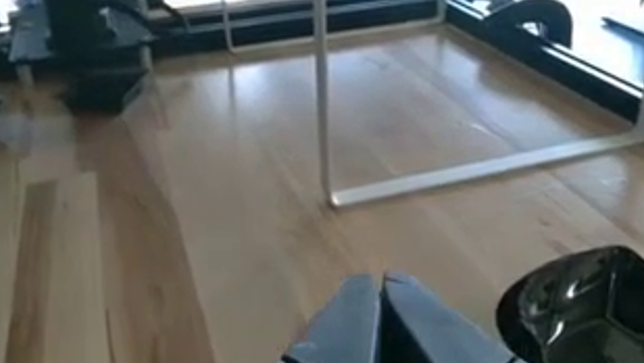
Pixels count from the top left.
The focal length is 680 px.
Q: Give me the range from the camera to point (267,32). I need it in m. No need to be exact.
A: About 0.68 m from the camera.
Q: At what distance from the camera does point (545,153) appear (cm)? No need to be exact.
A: About 44 cm.
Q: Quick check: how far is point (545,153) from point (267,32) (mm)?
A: They're about 335 mm apart.
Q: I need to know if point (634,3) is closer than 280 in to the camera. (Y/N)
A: Y.
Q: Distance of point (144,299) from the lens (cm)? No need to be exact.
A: Point (144,299) sits about 33 cm away.
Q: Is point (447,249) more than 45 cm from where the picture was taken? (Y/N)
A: N.
